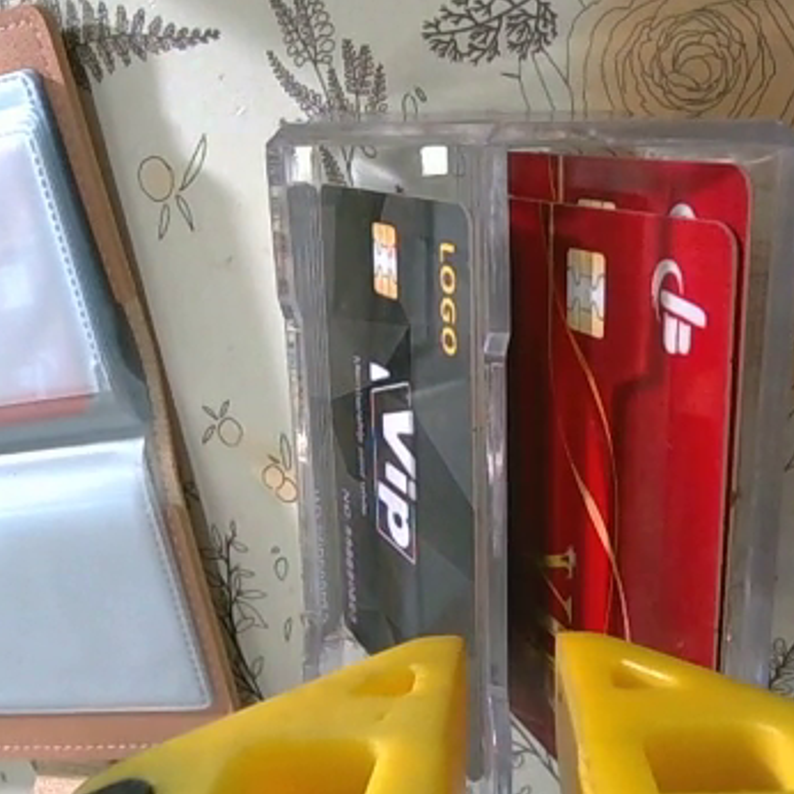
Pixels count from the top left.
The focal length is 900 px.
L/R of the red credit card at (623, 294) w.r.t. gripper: Right.
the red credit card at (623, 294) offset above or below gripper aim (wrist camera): 0.030 m up.
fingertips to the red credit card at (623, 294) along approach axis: 0.030 m.
